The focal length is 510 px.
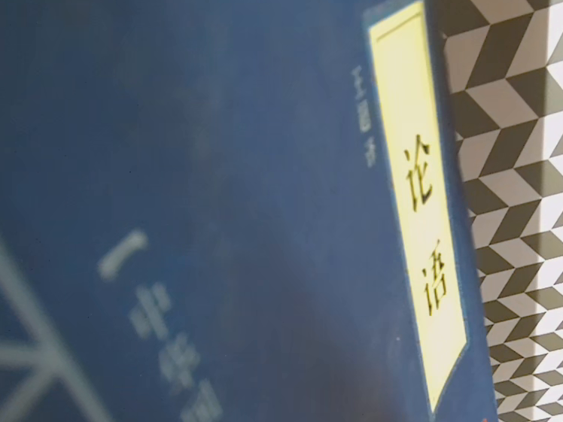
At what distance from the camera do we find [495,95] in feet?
0.761

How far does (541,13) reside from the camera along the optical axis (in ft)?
0.686

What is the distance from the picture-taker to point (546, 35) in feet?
0.701

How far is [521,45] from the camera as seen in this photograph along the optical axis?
218 millimetres

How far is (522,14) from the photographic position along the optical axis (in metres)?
0.211
